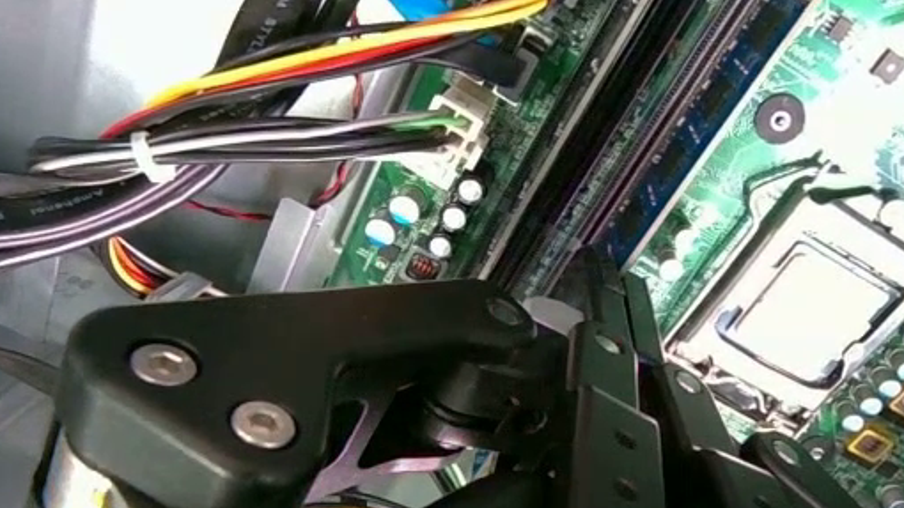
**Question:** How wide does the hand have to open to take the square metal processor socket at column 821, row 287? A rough figure will do. Spell it out.
**Answer:** six centimetres

**Question:** what depth is the square metal processor socket at column 821, row 287 at
A rough figure will do. Spell it out.
**Answer:** nineteen centimetres

